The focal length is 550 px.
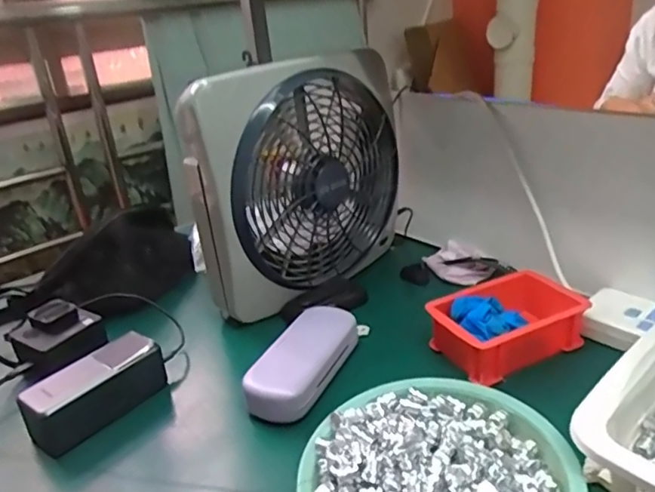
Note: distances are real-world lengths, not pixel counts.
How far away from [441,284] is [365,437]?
37.7cm

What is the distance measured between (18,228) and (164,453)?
1.180 metres

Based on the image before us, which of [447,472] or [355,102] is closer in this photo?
[447,472]

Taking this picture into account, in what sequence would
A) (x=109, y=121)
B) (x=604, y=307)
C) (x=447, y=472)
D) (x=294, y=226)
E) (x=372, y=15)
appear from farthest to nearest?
(x=372, y=15)
(x=109, y=121)
(x=294, y=226)
(x=604, y=307)
(x=447, y=472)

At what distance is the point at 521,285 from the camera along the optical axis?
642mm

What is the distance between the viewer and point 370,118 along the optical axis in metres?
0.723

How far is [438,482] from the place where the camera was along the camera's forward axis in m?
0.383

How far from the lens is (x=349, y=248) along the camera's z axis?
30.18 inches

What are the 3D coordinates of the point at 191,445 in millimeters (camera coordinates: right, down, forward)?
(-248, 363, 998)

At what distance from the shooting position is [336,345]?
56.9 cm

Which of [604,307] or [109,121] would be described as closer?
[604,307]

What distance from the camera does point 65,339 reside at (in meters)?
0.620

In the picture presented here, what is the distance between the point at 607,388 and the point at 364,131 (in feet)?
1.432

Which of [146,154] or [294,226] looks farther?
[146,154]

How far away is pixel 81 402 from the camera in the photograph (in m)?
0.516

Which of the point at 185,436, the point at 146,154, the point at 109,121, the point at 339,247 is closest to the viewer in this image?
the point at 339,247

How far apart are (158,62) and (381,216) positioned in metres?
1.155

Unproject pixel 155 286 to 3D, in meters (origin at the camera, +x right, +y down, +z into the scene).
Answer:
(-0.303, 0.071, 0.970)

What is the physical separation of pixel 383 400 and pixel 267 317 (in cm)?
28.8

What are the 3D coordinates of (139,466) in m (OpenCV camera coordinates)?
(-0.327, 0.385, 0.957)

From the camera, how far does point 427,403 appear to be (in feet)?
1.442

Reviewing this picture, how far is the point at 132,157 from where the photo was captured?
75.30 inches

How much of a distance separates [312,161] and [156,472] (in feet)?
2.162
